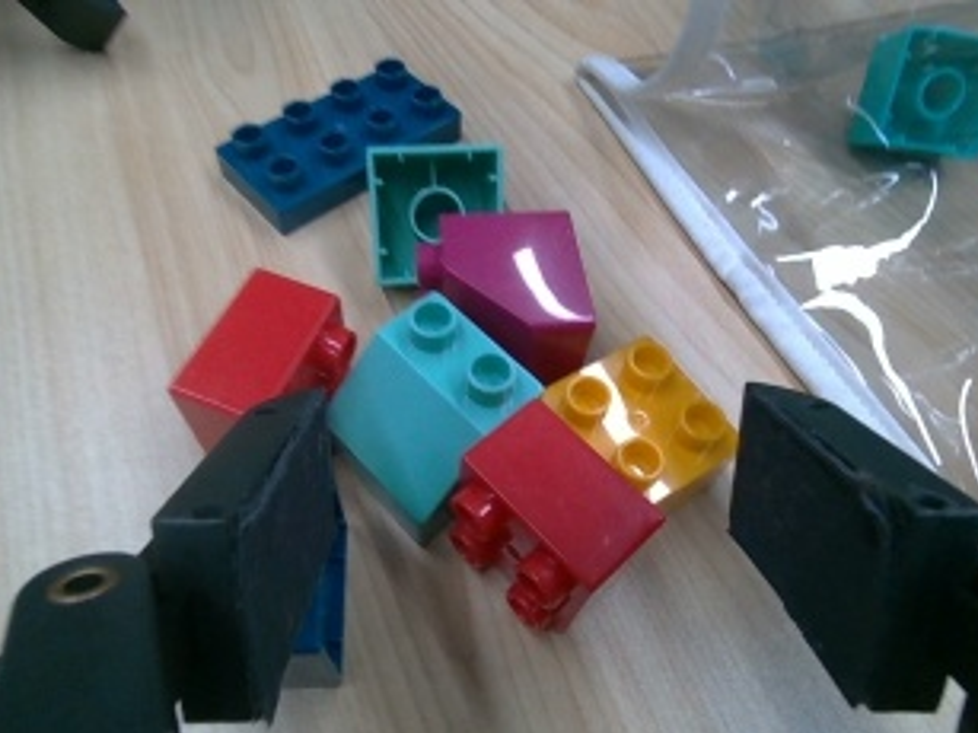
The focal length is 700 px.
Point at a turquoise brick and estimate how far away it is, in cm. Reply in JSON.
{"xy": [438, 387], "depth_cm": 13.0}
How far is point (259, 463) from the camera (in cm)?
7.5
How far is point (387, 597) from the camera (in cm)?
13.7
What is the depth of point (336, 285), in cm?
17.7
